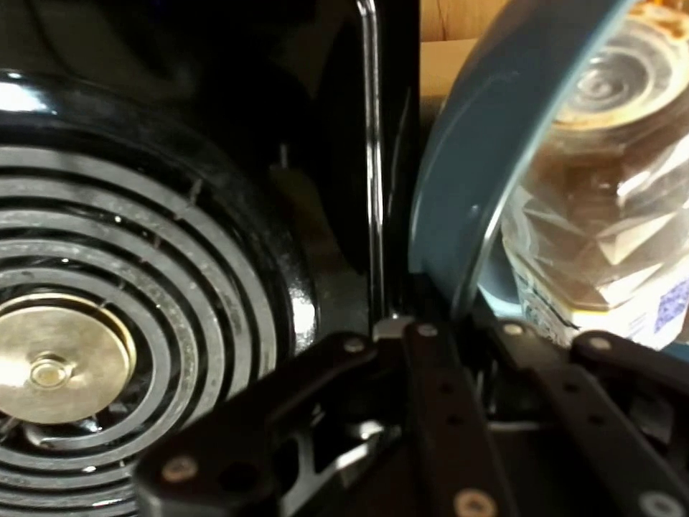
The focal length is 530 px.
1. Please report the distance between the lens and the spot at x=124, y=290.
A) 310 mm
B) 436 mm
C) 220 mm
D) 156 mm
C) 220 mm
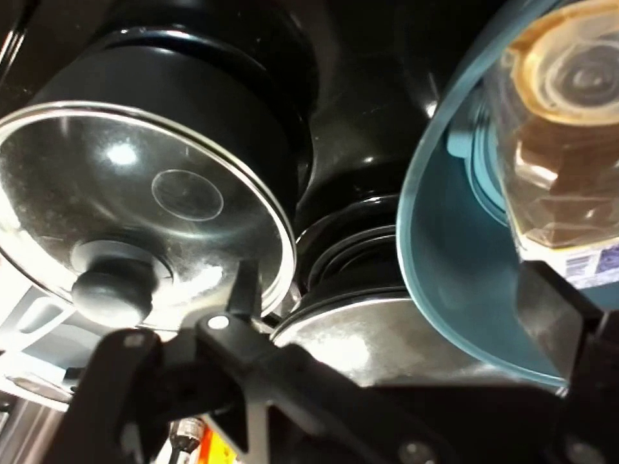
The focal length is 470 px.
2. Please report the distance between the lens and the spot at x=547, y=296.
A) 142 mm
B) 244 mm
A) 142 mm
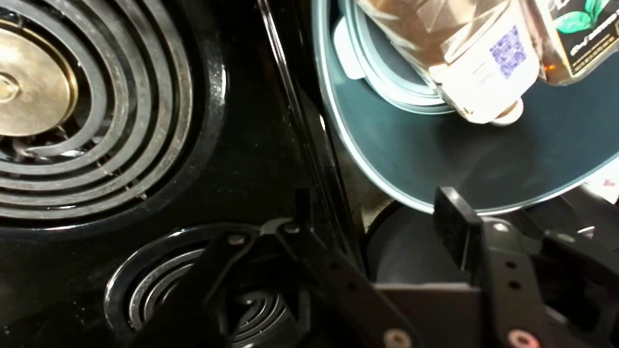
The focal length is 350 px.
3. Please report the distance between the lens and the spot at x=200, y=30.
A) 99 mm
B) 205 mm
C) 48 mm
B) 205 mm
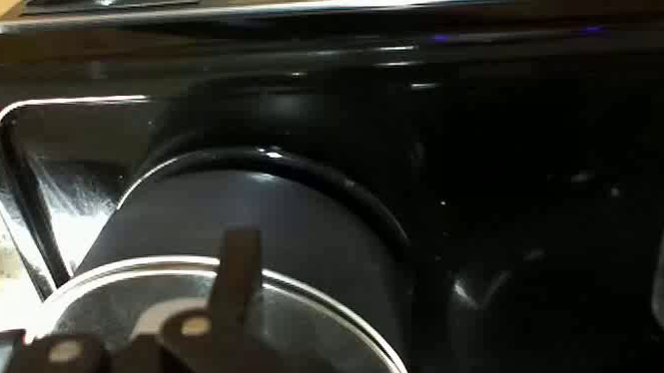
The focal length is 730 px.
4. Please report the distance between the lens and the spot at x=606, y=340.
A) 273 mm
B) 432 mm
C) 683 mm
B) 432 mm
